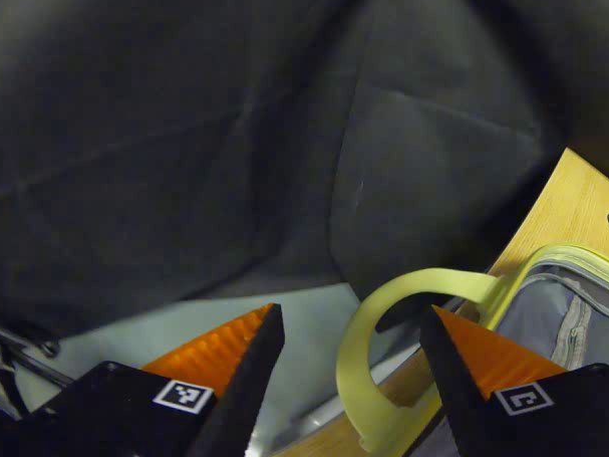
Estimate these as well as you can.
[request] Compared with pixel (118, 122), is pixel (508, 392) closer to the camera?
Options: No | Yes
[reply] Yes
[request] Is pixel (446, 398) farther from the camera than the suitcase near (597, 261), or is it the other way around?
Options: the suitcase near (597, 261) | pixel (446, 398)
[reply] the suitcase near (597, 261)
[request] I'd like the distance from the camera to pixel (240, 331).
Options: 45mm | 126mm | 63mm | 89mm
[reply] 126mm
[request] pixel (130, 373) vs pixel (347, 54), which is further away
Options: pixel (130, 373) | pixel (347, 54)
[reply] pixel (347, 54)
[request] How far is pixel (347, 54) from the suitcase near (597, 261)?
Options: 253mm | 537mm
[reply] 537mm
[request] At what distance from the camera does pixel (333, 73) appear?
Options: 1060mm | 523mm | 4361mm | 2150mm
[reply] 523mm
